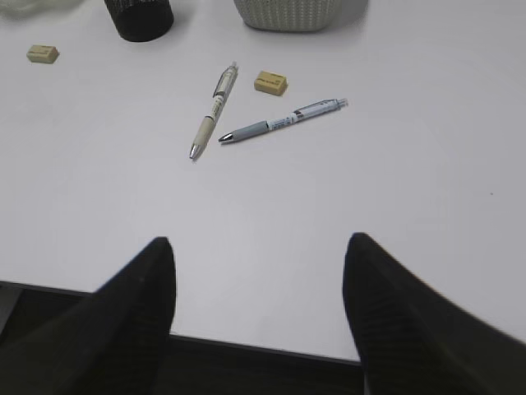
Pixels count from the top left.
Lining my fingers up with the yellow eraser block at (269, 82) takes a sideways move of 0.6 in right.
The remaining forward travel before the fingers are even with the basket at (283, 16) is 16.6 in.
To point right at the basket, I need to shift 1.4 in right and 2.1 in up.
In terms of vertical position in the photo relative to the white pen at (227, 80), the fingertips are further down.
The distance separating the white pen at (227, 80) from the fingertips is 14.7 in.
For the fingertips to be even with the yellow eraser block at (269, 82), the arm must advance 14.0 in.
